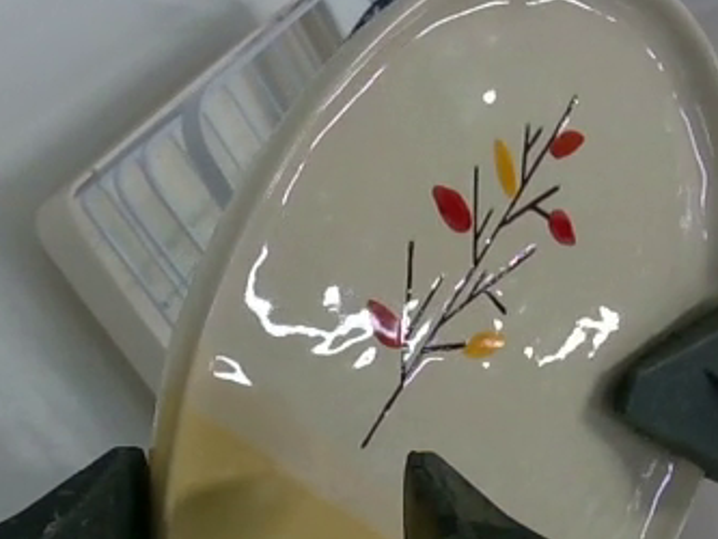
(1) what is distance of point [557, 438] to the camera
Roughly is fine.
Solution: The depth is 22 cm.
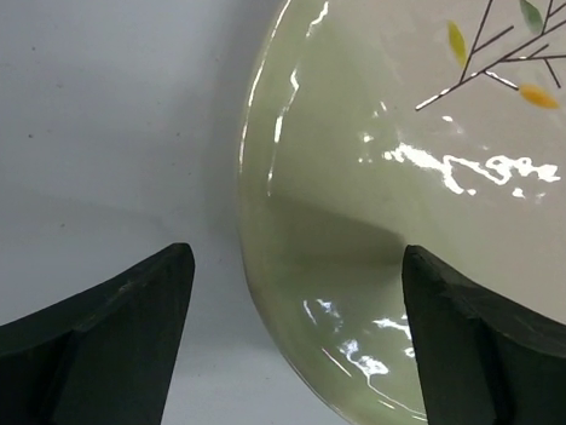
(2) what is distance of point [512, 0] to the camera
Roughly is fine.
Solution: The depth is 14 cm.
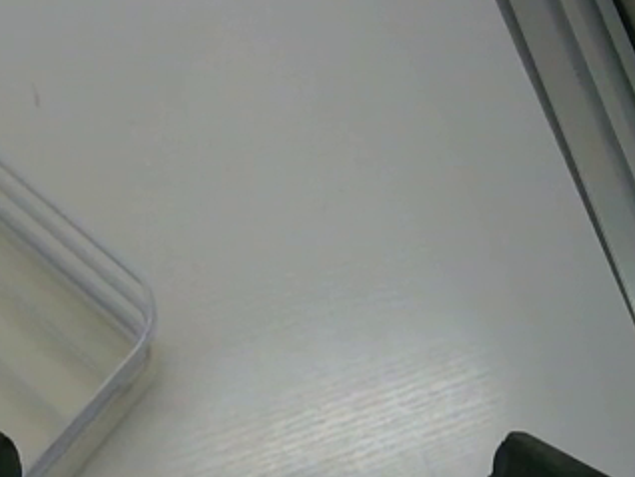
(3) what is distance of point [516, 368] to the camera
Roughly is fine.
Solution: The depth is 41 cm.
